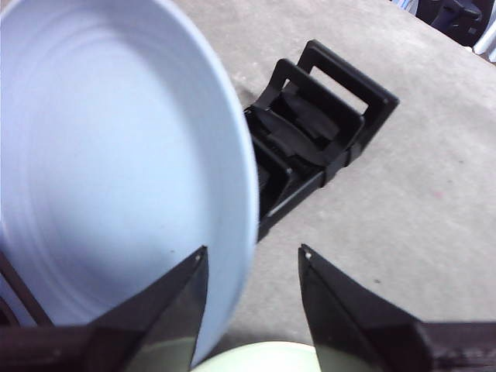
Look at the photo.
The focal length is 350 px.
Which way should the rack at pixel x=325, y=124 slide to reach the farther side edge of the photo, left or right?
left

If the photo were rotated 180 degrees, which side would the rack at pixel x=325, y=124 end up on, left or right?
left

